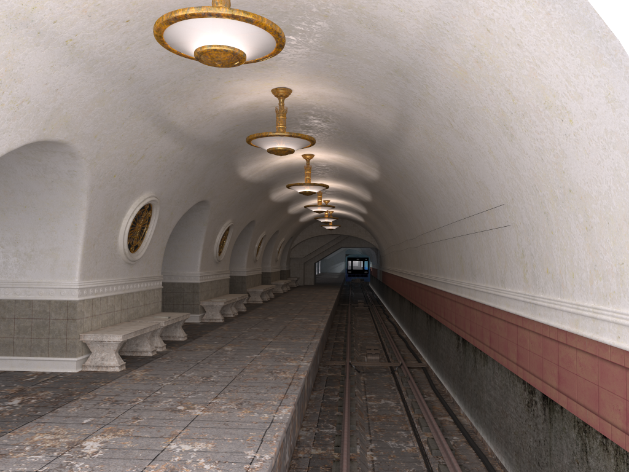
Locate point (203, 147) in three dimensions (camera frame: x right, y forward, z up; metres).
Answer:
(-1.93, 9.43, 1.54)

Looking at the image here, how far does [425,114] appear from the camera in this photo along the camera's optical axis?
6.56 metres

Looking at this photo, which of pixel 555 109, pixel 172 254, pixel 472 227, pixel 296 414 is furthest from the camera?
pixel 172 254

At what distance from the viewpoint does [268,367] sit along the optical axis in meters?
7.88

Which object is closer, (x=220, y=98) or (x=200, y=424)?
(x=200, y=424)

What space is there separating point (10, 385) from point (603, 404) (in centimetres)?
639

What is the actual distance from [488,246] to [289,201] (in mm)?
13260

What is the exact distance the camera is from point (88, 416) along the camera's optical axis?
5.33 metres

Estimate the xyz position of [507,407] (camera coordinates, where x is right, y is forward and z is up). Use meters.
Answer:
(2.40, 6.79, -2.14)

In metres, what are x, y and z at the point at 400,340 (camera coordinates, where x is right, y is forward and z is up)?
(2.79, 17.62, -3.39)

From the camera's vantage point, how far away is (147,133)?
7.54 meters

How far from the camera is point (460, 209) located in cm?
804

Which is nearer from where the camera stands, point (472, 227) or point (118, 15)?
point (118, 15)

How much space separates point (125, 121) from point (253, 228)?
12100 mm

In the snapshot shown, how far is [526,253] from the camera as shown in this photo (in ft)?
18.3

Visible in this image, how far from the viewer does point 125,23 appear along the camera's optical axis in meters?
5.10

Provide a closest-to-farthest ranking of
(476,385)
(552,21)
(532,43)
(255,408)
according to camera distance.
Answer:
(552,21)
(532,43)
(255,408)
(476,385)

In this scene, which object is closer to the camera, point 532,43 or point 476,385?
point 532,43

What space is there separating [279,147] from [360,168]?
18.5 ft

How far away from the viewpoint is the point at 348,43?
19.0ft

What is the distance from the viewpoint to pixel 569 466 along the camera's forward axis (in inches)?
191

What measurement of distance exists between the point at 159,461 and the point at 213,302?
9402mm

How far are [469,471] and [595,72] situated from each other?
521 centimetres
